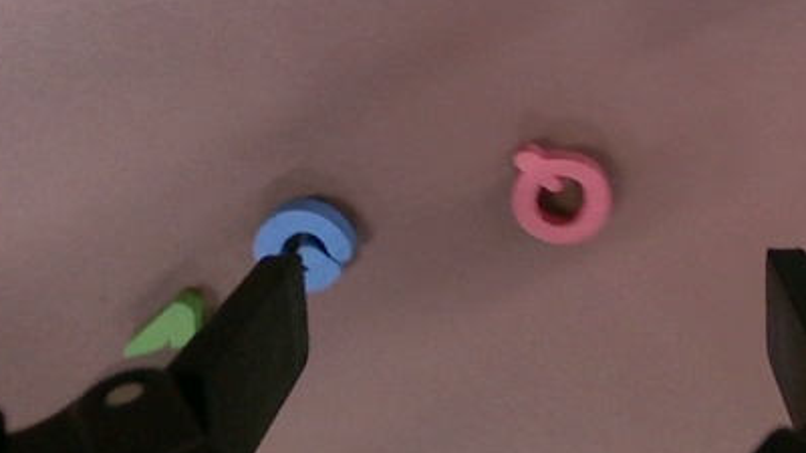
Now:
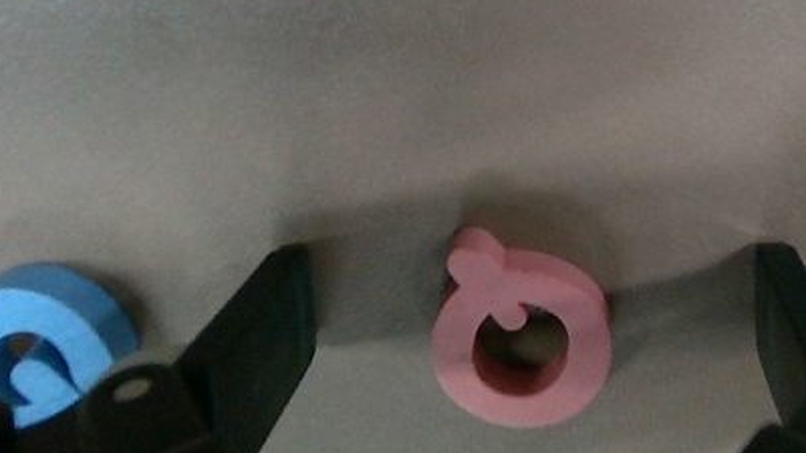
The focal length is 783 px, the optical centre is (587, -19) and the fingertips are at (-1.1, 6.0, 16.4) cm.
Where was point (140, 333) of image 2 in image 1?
[356, 229]
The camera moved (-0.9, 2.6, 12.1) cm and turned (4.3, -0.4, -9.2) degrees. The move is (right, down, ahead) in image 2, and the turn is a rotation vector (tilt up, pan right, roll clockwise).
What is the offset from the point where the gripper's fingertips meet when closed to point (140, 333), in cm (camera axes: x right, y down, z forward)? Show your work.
Same point in image 1: (356, 229)
Lens distortion: small
Without the rotation = (356, 229) rotated by (-4.3, 0.4, 9.2) degrees = (314, 253)
Parallax in x = 314 − 140 = 174 px
Pixels from centre = 314 − 587 = -273 px
Depth = (focal length × move right − pixels from centre × move ahead) / parallax = (783 × (-0.9) − (-273) × 12.1) / 174 = (-704.7 − (-3303.3)) / 174 = 2598.6 / 174 = 14.9 cm
Right of the camera = (x − centre x) × depth / focal length = (140 − 587) × 14.9 / 783 = -8.5 cm
Down from the camera = (y − centre y) × depth / focal length = (333 − (-19)) × 14.9 / 783 = 6.7 cm
Offset = (right, down, depth) − fingertips = (-8.5, 6.7, 14.9) − (-1.1, 6.0, 16.4) = (-7.4, 0.7, -1.5) cm
Between the fingers? no
